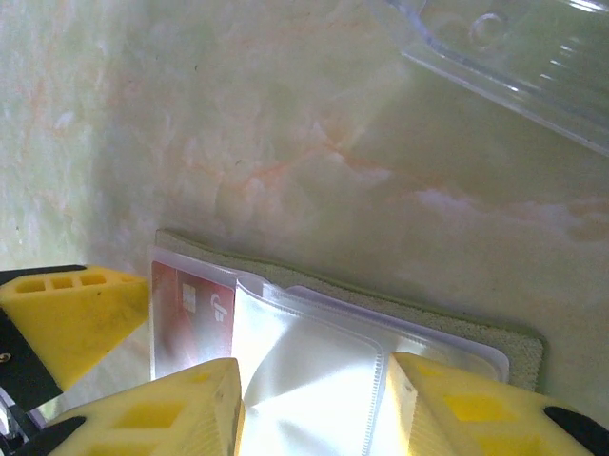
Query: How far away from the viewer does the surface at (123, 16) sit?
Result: 0.172 m
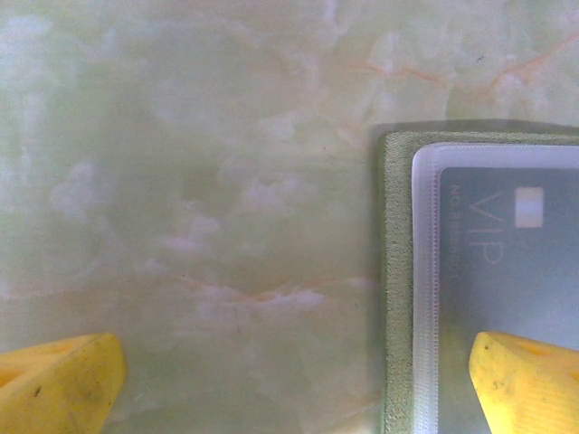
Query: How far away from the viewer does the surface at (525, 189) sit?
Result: 0.100 m
